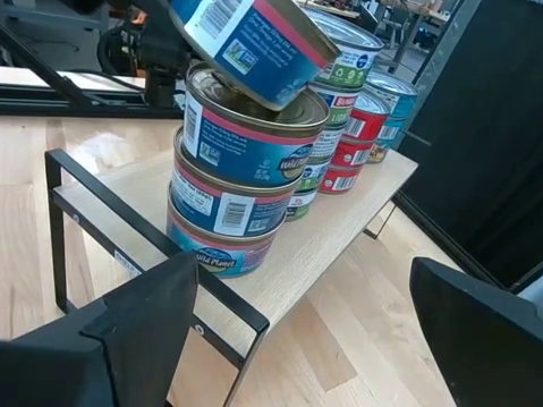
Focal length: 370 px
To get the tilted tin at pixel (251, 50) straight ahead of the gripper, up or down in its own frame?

up

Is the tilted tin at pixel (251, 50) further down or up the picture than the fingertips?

Up.

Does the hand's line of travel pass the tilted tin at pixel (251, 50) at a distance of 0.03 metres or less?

No.

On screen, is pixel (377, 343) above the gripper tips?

No.

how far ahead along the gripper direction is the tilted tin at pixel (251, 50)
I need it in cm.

7.7

